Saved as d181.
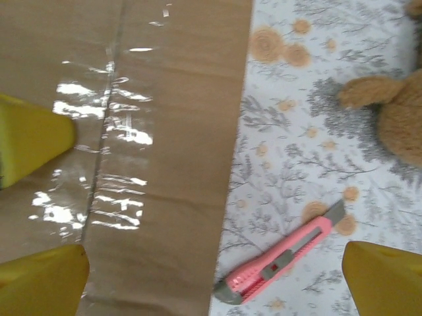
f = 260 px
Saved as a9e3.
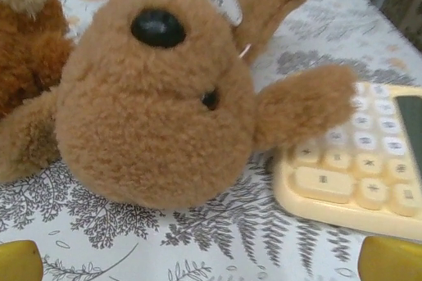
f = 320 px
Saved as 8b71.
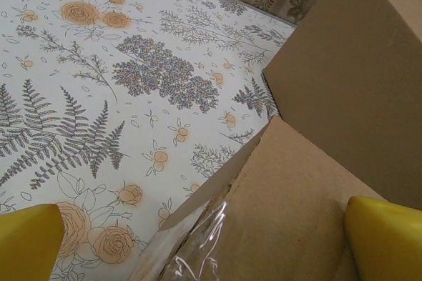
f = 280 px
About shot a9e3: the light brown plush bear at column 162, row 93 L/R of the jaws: left
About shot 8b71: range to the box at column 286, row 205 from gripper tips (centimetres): 2.8
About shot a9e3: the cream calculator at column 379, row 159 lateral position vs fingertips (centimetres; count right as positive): 11.6
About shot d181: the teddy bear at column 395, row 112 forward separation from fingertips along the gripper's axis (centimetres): 21.0
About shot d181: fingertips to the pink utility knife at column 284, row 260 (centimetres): 23.0
